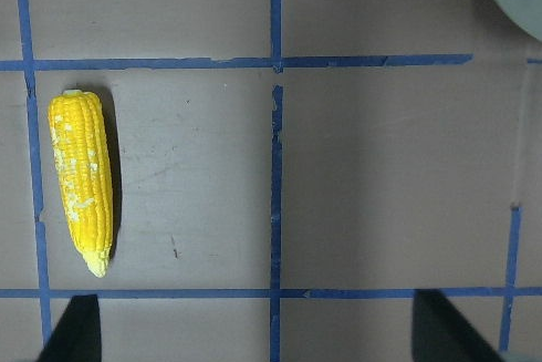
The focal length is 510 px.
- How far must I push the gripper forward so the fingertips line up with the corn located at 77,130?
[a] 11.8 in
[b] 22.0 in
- [a] 11.8 in
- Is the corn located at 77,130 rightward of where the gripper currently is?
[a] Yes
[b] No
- [b] No
